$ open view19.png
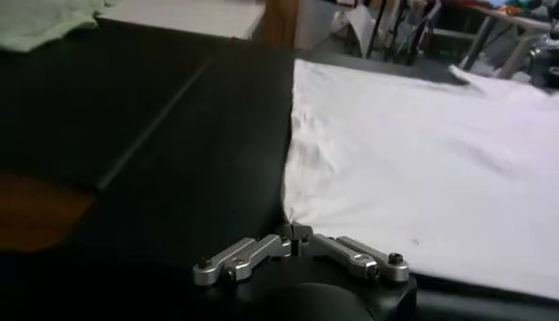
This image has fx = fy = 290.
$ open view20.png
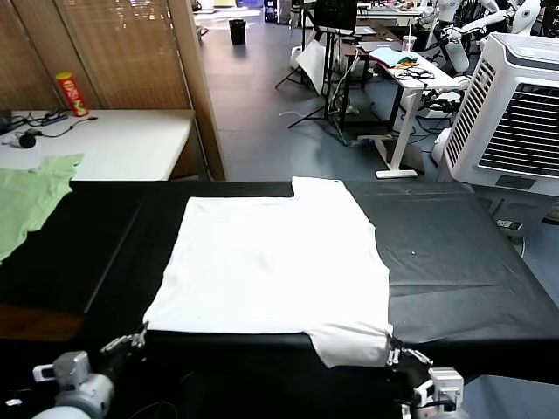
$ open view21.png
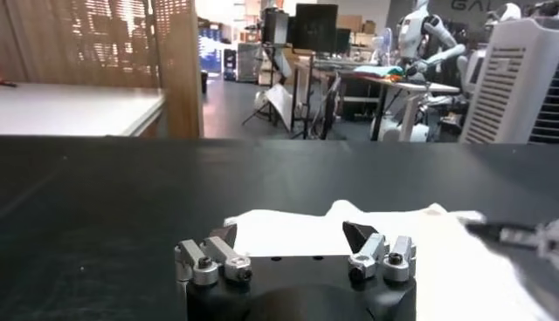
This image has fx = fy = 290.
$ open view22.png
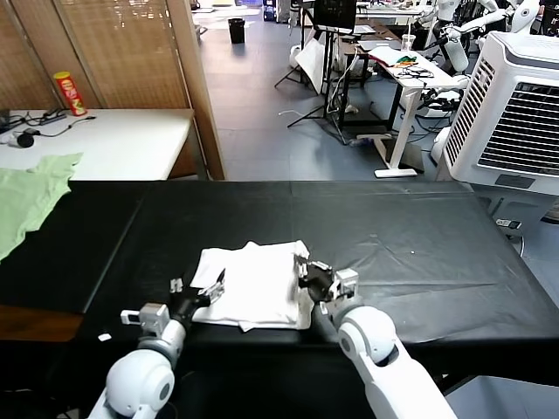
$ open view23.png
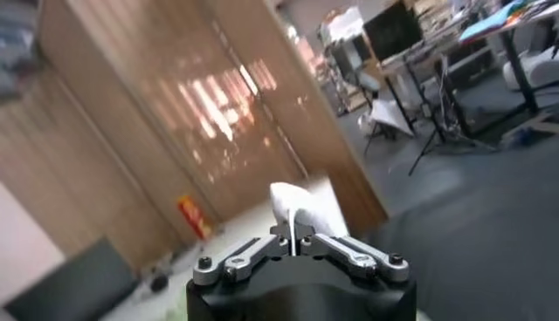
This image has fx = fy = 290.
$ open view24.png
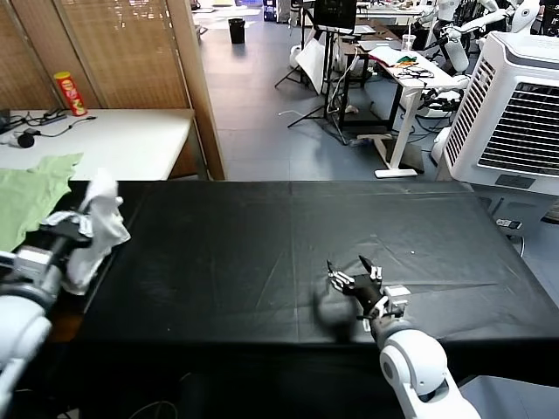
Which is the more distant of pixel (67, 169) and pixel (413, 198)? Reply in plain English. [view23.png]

When pixel (67, 169) and pixel (413, 198) are compared by camera distance, the farther is pixel (413, 198).

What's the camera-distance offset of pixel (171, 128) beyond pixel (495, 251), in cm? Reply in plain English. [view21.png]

Pixel (171, 128) sits deeper in the scene than pixel (495, 251), by 83.0cm.

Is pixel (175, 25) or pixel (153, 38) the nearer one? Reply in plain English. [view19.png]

For pixel (175, 25) versus pixel (153, 38), closer to the camera is pixel (153, 38).

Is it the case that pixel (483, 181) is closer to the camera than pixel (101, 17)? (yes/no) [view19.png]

yes

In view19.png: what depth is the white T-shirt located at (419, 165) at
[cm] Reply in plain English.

The scene depth at the white T-shirt located at (419, 165) is 37.8cm.

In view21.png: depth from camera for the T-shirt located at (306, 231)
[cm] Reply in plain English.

The picture puts the T-shirt located at (306, 231) at a depth of 35.3cm.

